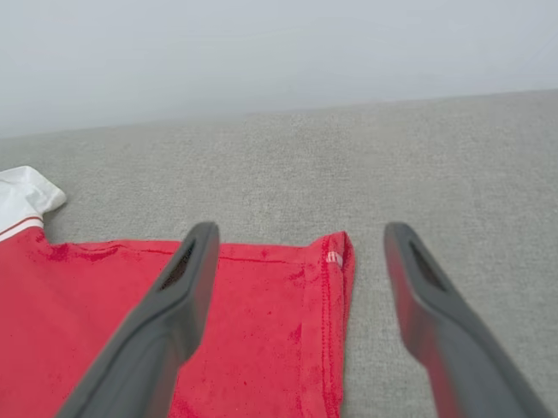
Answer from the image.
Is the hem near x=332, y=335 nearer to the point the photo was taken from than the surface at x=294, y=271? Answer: Yes.
